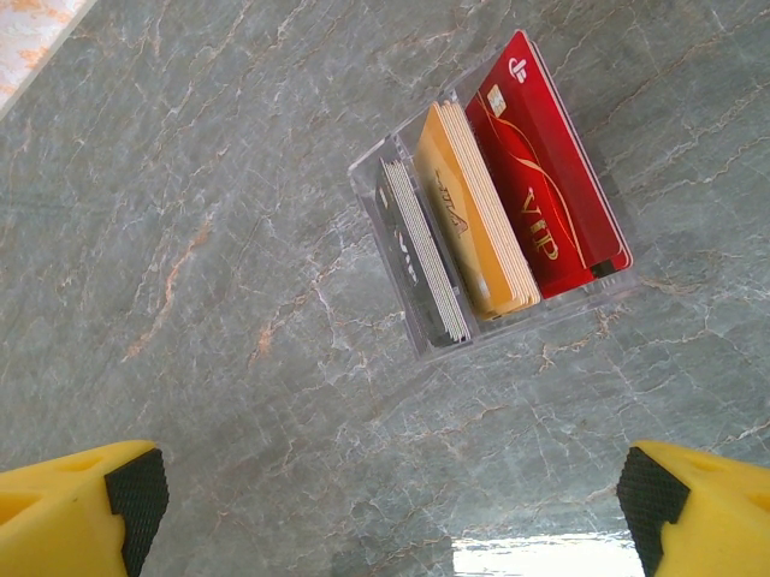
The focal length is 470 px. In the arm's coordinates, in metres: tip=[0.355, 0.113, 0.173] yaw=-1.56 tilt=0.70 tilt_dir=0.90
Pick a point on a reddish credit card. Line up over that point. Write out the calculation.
Reddish credit card: pixel (546, 183)
Spot straight below the gripper: (569, 347)
Gap right in the picture ≈ 0.005 m, after correcting for the viewing angle (in raw pixels, the point is left of the landing spot)
Gap up in the picture ≈ 0.069 m
Picture right, in the arm's axes = (cos(yaw), sin(yaw)) = (cos(-1.56), sin(-1.56)) = (0.011, -1.000)
Picture up, in the arm's axes = (-sin(yaw), cos(yaw)) = (1.000, 0.011)
Move = gap right · picture right + gap up · picture up = 0.005 · (0.011, -1.000) + 0.069 · (1.000, 0.011) = (0.069, -0.004) m
New position = tip + move = (0.355, 0.113) + (0.069, -0.004) = (0.424, 0.109) m
Length of the move = √(0.069² + (-0.004)²) = 0.069 m
Lined up before the move (within 0.02 m)? 0.069 ≥ 0.02, so no
